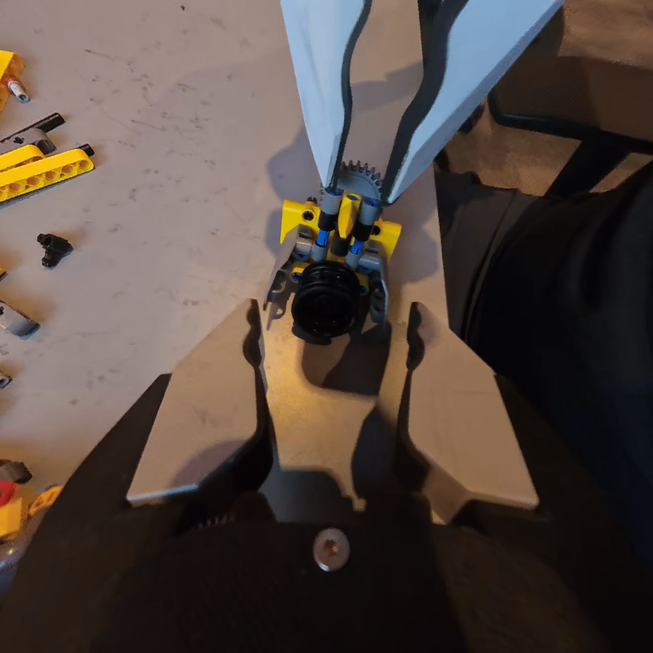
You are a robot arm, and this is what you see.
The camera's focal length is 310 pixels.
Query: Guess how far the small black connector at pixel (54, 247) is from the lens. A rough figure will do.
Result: From where the picture was taken, the small black connector at pixel (54, 247) is about 15 centimetres away.
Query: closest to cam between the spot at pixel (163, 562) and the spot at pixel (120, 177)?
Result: Out of the spot at pixel (163, 562) and the spot at pixel (120, 177), closest to the camera is the spot at pixel (163, 562).
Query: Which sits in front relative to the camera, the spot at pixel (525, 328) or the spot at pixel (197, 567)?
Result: Comparing how far the spot at pixel (525, 328) and the spot at pixel (197, 567) are from the camera, the nearer is the spot at pixel (197, 567).
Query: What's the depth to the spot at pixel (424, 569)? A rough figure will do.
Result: The distance from the camera to the spot at pixel (424, 569) is 5 centimetres.
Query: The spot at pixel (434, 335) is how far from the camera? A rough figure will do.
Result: From the lens, the spot at pixel (434, 335) is about 10 centimetres away.
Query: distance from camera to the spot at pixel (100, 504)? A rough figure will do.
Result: The depth of the spot at pixel (100, 504) is 6 centimetres.
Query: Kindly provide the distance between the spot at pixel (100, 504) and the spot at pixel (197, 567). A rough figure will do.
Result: The estimated distance from the spot at pixel (197, 567) to the spot at pixel (100, 504) is 3 centimetres.
